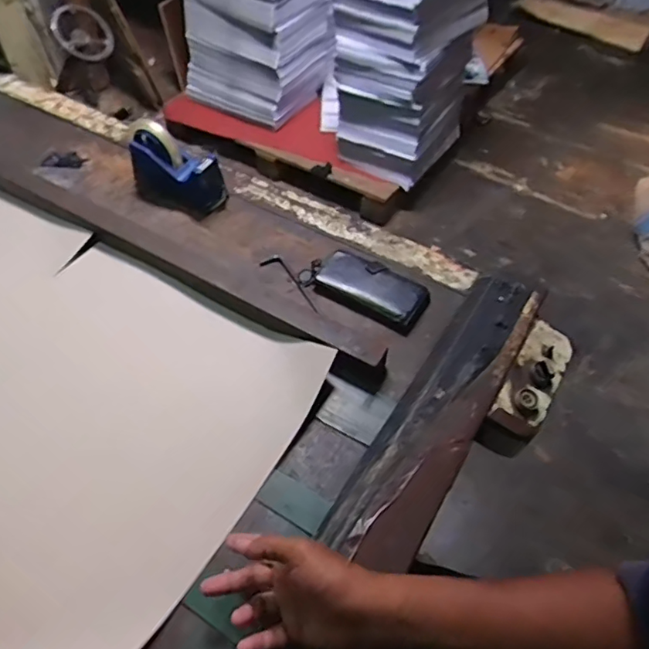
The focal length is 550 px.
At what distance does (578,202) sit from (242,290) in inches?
75.26

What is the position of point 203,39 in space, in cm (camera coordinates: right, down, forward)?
(-49.2, -115.9, 222.7)

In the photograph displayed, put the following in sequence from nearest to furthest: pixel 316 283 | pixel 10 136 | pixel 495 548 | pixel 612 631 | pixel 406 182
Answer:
pixel 612 631 → pixel 316 283 → pixel 10 136 → pixel 495 548 → pixel 406 182

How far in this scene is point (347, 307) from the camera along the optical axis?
2.528 feet

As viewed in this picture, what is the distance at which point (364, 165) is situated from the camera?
2.065m

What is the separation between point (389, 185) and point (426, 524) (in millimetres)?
1645

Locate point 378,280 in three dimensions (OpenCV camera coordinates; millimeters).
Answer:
(77, -64, 782)

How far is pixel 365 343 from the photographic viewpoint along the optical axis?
0.681 metres

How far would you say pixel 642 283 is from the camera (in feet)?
6.126

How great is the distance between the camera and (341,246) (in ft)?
2.777

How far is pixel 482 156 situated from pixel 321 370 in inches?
82.20

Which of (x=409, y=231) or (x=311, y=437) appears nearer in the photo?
(x=311, y=437)

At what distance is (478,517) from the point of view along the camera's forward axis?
1.412 meters

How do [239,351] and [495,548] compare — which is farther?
[495,548]

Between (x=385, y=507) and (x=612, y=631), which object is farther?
(x=385, y=507)

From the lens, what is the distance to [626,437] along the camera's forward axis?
154.4 centimetres

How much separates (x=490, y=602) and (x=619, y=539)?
117.1 centimetres

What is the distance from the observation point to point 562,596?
0.439m

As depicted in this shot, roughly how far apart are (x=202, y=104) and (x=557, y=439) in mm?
1932

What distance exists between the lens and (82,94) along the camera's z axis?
2442 mm

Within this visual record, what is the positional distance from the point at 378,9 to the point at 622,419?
143.1 cm

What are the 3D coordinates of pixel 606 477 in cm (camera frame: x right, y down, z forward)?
(76.8, 41.6, 149.1)

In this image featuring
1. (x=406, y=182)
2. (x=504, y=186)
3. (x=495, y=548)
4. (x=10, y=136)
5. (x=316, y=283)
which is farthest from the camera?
(x=504, y=186)
